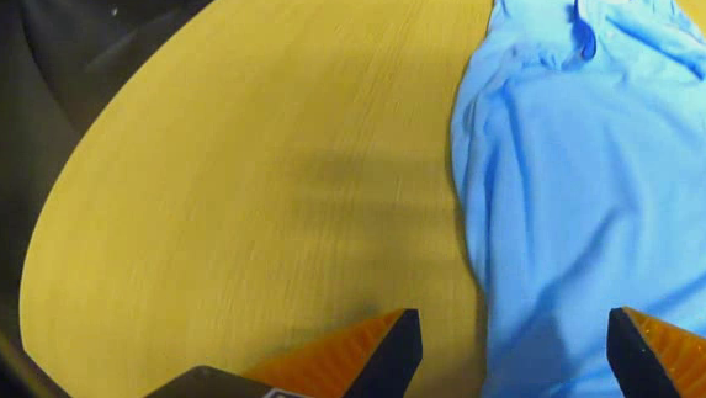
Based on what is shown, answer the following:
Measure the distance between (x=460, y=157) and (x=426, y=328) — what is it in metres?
0.119

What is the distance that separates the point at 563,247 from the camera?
0.625 ft

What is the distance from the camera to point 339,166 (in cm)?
26.2

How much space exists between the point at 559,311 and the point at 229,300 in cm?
18.1

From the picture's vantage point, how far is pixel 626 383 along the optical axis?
0.098 metres

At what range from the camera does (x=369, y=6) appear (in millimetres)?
391

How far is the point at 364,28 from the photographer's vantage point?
0.362 m

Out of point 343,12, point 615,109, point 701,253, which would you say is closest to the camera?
point 701,253

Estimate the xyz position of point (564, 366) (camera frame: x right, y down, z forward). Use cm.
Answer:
(8.8, 9.5, 15.5)

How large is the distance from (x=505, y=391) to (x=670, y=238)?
0.137 meters

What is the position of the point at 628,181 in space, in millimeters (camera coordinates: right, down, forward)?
(167, -8, 201)

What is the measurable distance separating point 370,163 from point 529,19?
0.237 metres

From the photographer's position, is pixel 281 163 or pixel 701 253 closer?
pixel 701 253

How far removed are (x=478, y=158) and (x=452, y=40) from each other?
16.7cm

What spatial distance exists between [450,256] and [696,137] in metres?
0.206

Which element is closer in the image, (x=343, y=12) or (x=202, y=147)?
(x=202, y=147)

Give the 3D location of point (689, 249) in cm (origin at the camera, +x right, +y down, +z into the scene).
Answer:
(18.3, 4.2, 16.5)

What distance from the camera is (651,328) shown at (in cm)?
10.2

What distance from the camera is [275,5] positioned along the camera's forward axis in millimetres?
430

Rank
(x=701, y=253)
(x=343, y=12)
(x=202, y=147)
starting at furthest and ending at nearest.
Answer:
(x=343, y=12)
(x=202, y=147)
(x=701, y=253)

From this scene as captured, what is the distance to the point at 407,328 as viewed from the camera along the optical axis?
0.478 feet

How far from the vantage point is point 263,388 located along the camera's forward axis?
0.092m

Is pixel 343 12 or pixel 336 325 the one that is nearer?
pixel 336 325
